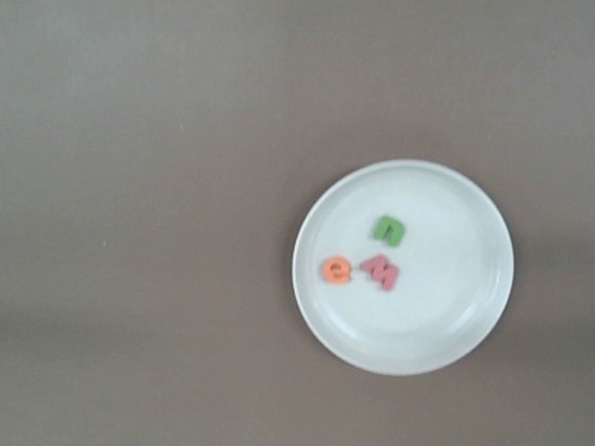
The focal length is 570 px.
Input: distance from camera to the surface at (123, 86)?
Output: 52.6cm.
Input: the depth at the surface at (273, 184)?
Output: 52.9cm.
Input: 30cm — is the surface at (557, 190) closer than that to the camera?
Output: No.
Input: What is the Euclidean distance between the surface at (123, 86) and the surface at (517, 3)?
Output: 34.5cm.
